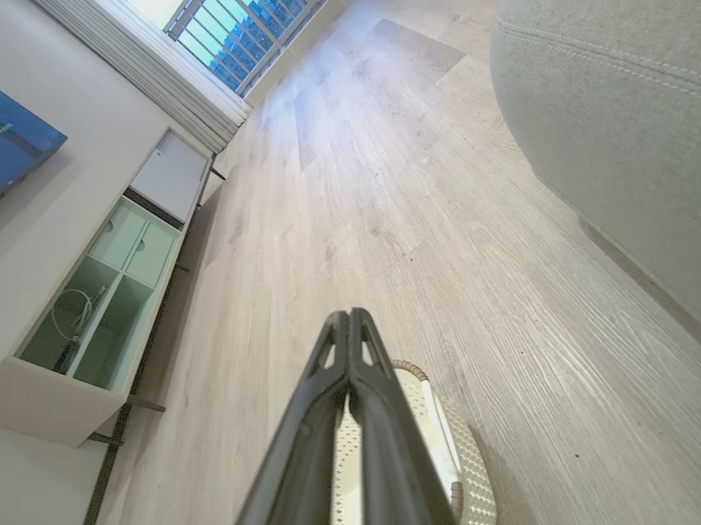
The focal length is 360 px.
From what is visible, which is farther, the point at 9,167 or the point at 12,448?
the point at 9,167

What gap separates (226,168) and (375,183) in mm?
2300

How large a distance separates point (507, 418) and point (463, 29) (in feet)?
4.369

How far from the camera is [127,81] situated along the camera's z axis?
10.776 ft

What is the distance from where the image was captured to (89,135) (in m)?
2.453

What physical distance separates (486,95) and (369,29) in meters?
1.652

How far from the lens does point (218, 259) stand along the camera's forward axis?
6.129 feet

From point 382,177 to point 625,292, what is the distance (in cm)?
76.0

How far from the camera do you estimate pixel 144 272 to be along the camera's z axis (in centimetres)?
163.2

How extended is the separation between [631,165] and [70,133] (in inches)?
118.11

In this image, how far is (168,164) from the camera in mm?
2280

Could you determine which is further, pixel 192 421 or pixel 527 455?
pixel 192 421

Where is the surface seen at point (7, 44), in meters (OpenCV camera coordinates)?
(-2.328, -1.484, 2.346)

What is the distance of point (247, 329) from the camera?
1.218 meters

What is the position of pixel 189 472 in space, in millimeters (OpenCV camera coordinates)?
(-453, 595, 1011)

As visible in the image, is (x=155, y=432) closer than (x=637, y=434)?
No

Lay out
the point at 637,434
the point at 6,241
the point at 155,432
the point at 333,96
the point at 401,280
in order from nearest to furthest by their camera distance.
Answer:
the point at 637,434 → the point at 401,280 → the point at 155,432 → the point at 6,241 → the point at 333,96

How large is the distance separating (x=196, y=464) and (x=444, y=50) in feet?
5.186

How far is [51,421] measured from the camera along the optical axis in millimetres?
1202

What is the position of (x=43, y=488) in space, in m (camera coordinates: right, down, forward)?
(-1.067, 0.786, 1.213)

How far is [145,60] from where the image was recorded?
3207 millimetres

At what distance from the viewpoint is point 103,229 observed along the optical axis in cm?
159.4

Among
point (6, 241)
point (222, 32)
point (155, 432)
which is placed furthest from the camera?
point (222, 32)
